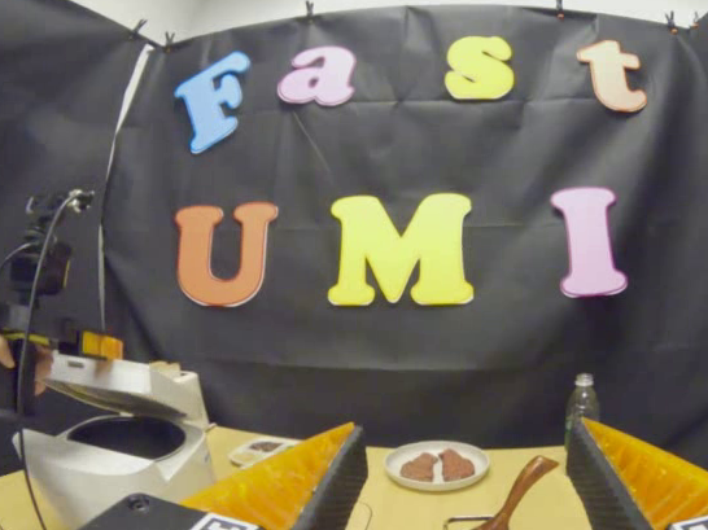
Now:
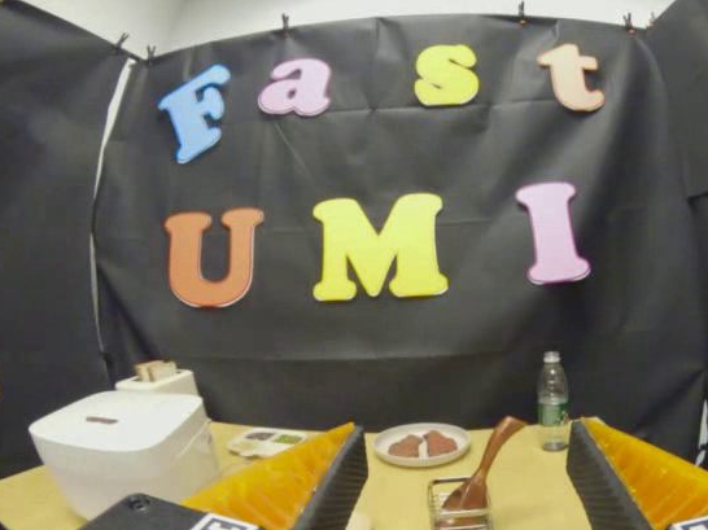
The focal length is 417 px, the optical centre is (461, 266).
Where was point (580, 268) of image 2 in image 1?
[617, 282]
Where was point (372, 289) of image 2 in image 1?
[392, 295]
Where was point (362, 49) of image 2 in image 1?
[390, 39]
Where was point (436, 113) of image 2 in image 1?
[467, 108]
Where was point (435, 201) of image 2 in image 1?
[463, 202]
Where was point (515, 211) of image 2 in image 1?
[549, 217]
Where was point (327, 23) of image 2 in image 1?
[354, 11]
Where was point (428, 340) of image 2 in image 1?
[450, 351]
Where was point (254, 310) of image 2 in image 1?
[265, 311]
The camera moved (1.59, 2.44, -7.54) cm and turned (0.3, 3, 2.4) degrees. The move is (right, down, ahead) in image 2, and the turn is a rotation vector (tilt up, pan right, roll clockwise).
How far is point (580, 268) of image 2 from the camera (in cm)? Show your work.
Match in image 1: (617, 282)
Lens distortion: too large to triangulate
Depth by eye ≈ 103.1 cm
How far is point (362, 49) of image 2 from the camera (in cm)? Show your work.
Match in image 1: (390, 39)
Lens distortion: too large to triangulate
Depth by eye ≈ 108.9 cm
